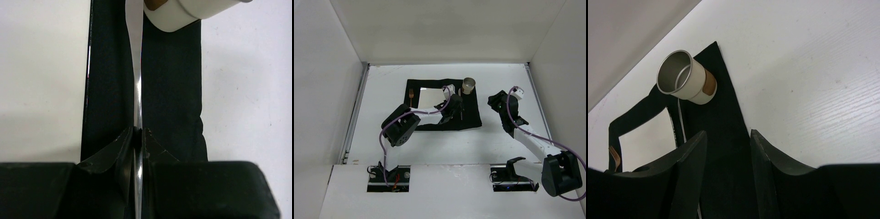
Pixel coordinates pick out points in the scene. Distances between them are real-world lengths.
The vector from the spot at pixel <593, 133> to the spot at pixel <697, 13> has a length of 55.5 centimeters.
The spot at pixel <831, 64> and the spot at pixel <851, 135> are 9.8 centimeters apart.
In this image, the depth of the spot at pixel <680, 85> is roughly 34.4 centimeters.
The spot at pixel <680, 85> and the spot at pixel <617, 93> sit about 37.2 centimeters from each other.
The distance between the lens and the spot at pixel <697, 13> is 43.4 centimeters.
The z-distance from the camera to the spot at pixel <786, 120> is 26.3 centimeters.
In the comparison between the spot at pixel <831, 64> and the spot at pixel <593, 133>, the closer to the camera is the spot at pixel <831, 64>.
